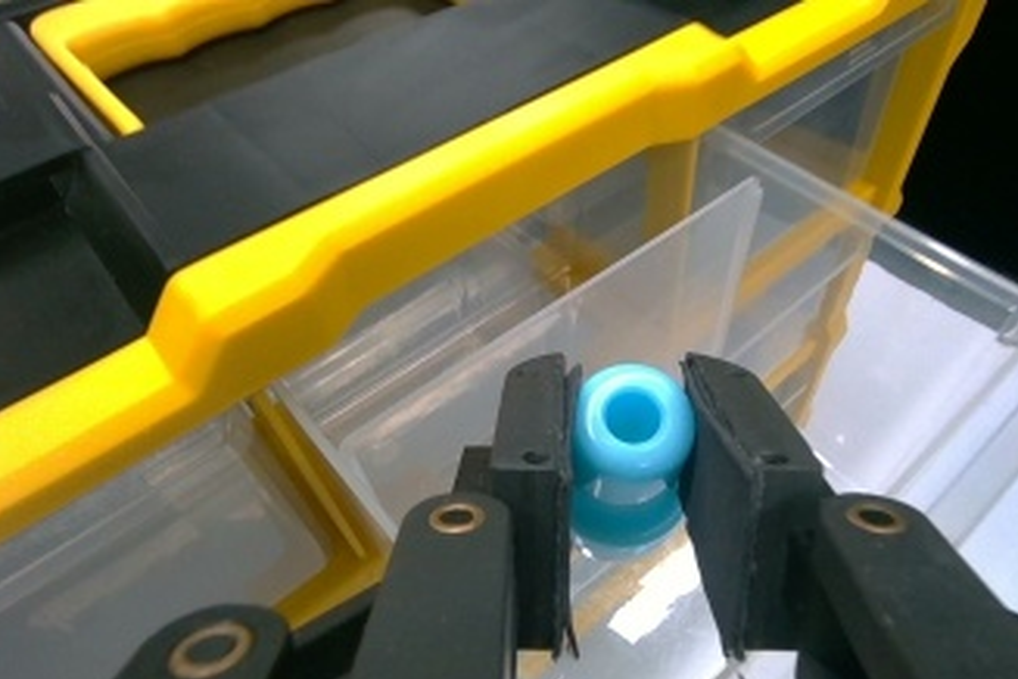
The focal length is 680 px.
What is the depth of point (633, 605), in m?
0.384
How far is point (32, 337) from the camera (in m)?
0.115
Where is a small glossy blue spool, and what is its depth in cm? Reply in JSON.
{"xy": [633, 428], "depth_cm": 10.0}
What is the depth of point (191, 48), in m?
0.192
